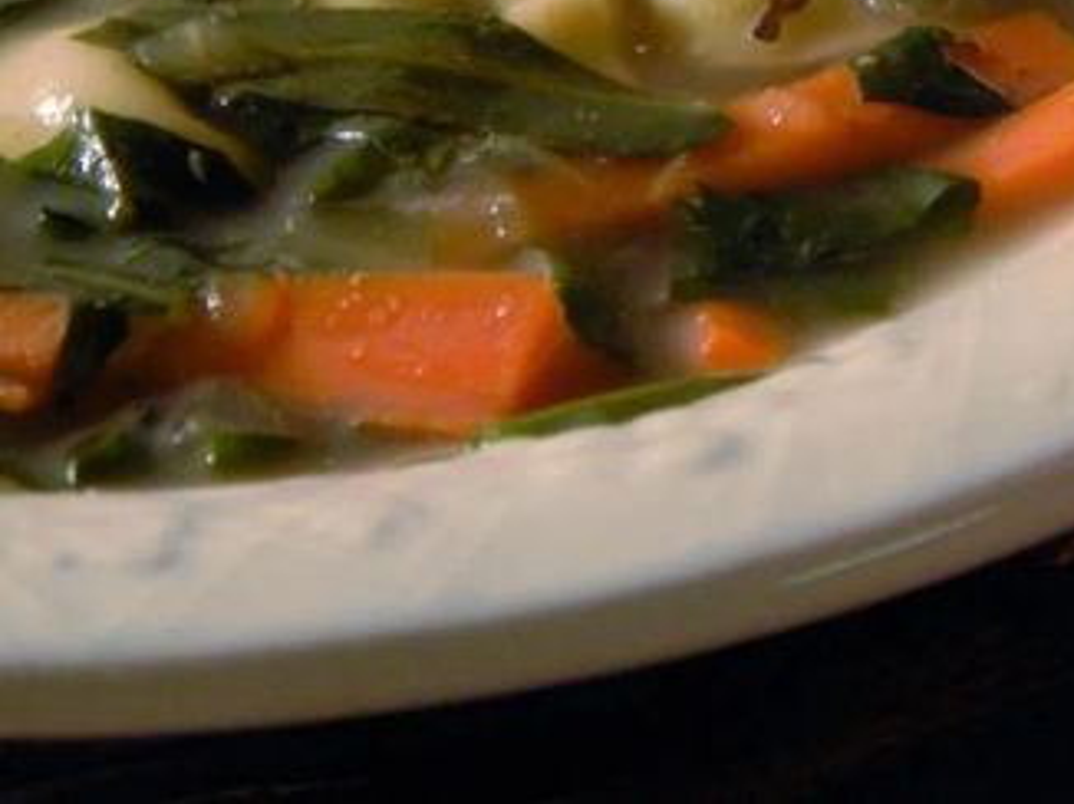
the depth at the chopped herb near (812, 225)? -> The image puts the chopped herb near (812, 225) at a depth of 24.2cm.
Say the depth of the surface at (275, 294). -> Along the camera's viewing axis, the surface at (275, 294) is 23.7cm out.
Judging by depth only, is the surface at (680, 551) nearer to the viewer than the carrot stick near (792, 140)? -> yes
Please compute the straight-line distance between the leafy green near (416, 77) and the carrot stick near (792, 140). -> Measured in 3D, the distance from the leafy green near (416, 77) to the carrot stick near (792, 140) is 2.5cm.
